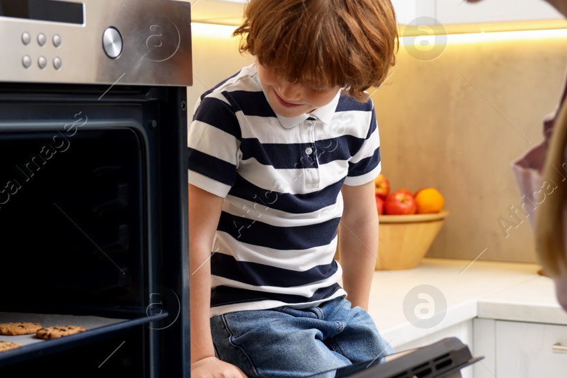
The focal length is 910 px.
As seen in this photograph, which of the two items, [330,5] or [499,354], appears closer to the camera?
[330,5]

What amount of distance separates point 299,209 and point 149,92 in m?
0.42

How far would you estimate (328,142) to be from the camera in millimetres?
1433

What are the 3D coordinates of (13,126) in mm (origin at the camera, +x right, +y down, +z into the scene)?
(-259, -60, 881)

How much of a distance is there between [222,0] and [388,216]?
0.91 m

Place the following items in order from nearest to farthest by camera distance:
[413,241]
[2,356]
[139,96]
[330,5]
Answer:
[2,356], [139,96], [330,5], [413,241]

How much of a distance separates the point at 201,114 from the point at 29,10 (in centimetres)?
46

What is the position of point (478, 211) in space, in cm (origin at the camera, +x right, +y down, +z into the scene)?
(51, 6, 239)

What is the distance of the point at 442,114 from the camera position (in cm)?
242

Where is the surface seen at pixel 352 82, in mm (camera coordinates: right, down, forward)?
(95, -148, 1264)

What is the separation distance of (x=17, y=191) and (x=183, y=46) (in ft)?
0.88

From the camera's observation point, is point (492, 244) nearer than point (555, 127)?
No

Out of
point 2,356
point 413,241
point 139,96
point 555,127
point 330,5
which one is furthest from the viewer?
point 413,241

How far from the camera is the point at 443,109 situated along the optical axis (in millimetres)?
2419

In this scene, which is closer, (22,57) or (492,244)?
(22,57)

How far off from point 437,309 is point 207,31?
730 millimetres

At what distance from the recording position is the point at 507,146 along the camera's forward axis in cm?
234

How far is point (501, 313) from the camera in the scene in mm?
1833

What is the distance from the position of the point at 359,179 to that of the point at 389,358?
71 cm

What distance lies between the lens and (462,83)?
93.8 inches

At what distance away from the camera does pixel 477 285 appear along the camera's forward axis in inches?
80.1

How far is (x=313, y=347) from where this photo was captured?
49.8 inches

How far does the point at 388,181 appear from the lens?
2.49 m
